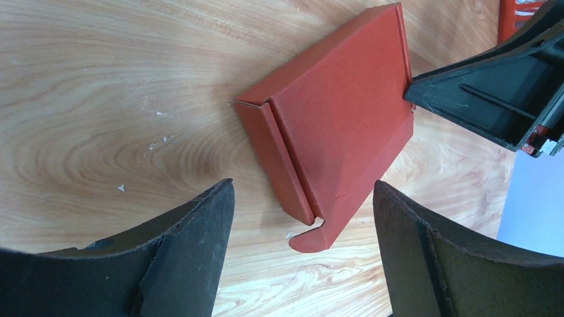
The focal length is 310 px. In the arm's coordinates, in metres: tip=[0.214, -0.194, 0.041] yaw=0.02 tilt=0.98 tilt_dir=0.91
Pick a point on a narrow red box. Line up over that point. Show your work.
Narrow red box: pixel (325, 113)
Spot straight below the gripper: (290, 181)
Gap right in the image ≈ 0.019 m
Gap up in the image ≈ 0.034 m
Image right, in the arm's axes = (cos(yaw), sin(yaw)) = (cos(0.02), sin(0.02)) = (1.000, 0.020)
Image up, in the arm's axes = (-sin(yaw), cos(yaw)) = (-0.020, 1.000)
Move = gap right × image right + gap up × image up = 0.019 × (1.000, 0.020) + 0.034 × (-0.020, 1.000) = (0.018, 0.034) m
Goal = tip + move = (0.214, -0.194) + (0.018, 0.034) = (0.232, -0.160) m
Distance to move = √(0.018² + 0.034²) = 0.038 m
Lined up before the move (within 0.02 m)? 0.038 ≥ 0.02, so no
